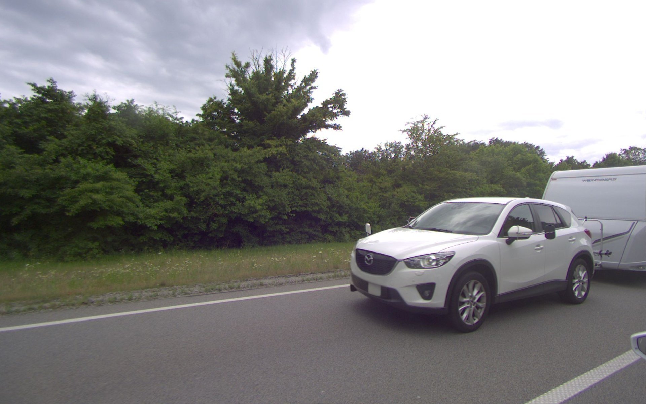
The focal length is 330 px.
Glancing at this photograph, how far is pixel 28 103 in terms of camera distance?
1386 cm

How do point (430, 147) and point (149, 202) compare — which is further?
point (430, 147)

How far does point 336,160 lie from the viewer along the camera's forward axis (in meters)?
21.0

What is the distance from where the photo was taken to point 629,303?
5.27 metres

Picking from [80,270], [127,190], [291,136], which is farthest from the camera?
[291,136]

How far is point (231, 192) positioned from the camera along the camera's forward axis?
48.8ft

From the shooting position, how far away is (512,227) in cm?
516

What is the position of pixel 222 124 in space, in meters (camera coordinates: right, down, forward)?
(-6.32, -4.71, 20.41)

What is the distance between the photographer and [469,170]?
93.4 feet

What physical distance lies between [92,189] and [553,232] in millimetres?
13499

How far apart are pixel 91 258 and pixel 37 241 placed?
2304mm

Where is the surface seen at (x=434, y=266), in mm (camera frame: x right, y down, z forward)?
(1713, 931, 5209)

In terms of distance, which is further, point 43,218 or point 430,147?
point 430,147

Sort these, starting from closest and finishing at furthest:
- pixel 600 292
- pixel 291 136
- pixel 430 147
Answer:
pixel 600 292 → pixel 291 136 → pixel 430 147

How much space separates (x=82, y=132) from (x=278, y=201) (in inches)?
336

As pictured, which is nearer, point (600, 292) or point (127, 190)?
point (600, 292)

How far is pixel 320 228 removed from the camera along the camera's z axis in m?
19.7

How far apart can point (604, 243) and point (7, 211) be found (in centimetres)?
1755

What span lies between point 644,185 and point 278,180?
505 inches

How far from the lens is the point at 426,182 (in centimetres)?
2641

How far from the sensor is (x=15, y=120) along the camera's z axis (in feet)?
43.7

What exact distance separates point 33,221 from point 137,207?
12.1 ft

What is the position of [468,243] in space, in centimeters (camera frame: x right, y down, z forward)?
(209, 55, 484)
